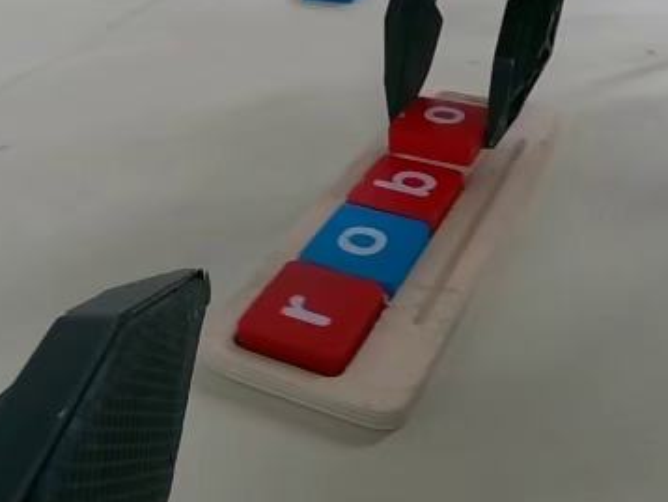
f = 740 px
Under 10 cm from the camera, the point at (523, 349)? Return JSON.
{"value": false}
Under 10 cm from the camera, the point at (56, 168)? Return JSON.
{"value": false}
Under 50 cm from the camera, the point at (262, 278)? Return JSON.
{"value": true}
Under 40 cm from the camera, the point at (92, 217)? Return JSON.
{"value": true}
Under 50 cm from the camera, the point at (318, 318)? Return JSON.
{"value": true}
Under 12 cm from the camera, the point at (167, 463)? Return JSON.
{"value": true}
